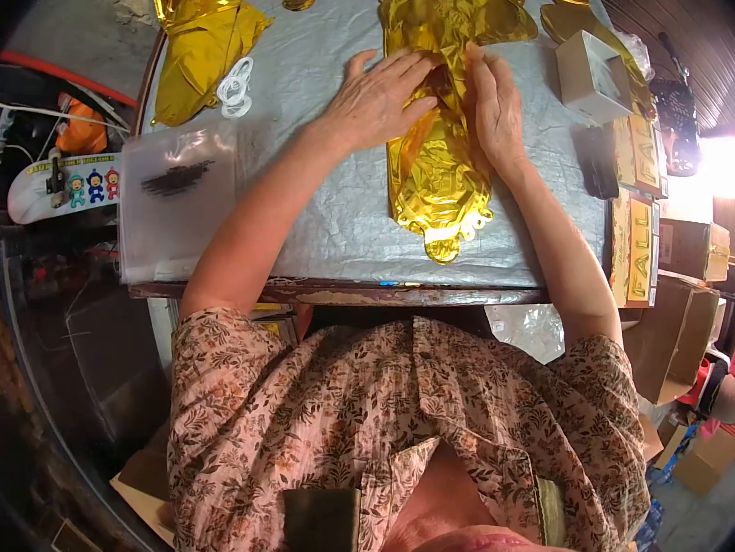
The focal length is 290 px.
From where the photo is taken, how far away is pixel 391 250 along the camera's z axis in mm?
332

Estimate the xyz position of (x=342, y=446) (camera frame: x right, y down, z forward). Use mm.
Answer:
(-20, 133, 194)

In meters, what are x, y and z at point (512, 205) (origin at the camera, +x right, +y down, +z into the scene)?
(0.186, -0.090, 0.324)

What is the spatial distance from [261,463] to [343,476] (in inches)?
2.34

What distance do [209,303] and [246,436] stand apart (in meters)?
0.126

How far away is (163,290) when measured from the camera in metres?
0.326

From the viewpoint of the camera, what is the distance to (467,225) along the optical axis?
32.8 cm

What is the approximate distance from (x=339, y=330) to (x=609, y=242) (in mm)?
442

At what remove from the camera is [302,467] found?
170 millimetres

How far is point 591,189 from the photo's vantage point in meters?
0.310

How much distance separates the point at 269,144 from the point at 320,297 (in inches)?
7.74

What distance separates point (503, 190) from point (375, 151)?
16.8 centimetres

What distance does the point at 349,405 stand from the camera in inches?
9.07

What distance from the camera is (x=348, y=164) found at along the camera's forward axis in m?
0.316

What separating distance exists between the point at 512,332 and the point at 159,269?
1.266 m

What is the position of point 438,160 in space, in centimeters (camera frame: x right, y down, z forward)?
(8.5, -13.9, 31.5)

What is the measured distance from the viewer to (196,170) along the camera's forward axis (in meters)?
0.310

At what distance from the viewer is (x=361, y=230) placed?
0.329 m
